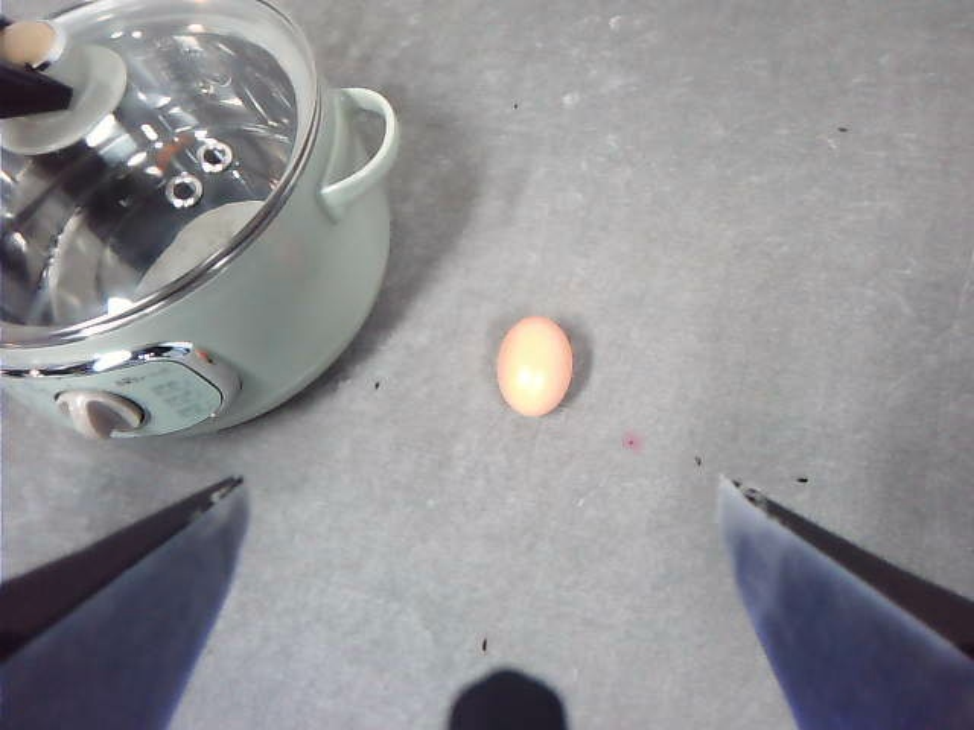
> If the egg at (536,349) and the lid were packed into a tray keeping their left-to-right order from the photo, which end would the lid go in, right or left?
left
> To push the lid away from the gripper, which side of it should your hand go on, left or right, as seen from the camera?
right
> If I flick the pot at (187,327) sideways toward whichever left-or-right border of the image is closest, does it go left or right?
left
